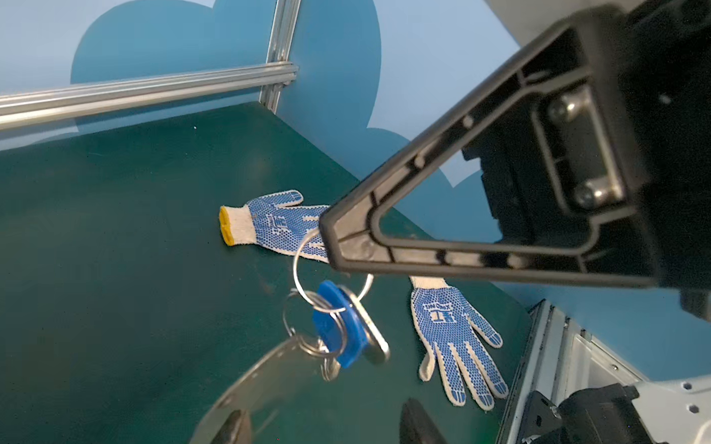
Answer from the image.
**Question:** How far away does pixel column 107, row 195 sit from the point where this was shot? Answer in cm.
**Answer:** Approximately 43.9cm.

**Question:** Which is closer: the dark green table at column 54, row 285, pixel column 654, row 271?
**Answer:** Pixel column 654, row 271.

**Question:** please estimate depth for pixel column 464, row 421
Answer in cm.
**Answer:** Approximately 43.7cm.

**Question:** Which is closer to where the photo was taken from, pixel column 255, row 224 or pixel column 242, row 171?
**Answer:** Pixel column 255, row 224.

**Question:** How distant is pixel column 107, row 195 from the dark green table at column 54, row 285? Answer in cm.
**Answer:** Approximately 14.3cm.

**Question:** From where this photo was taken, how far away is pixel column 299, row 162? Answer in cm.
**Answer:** Approximately 67.4cm.

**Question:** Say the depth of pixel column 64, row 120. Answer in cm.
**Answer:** Approximately 46.0cm.

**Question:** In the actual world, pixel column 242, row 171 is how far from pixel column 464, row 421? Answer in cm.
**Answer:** Approximately 48.6cm.

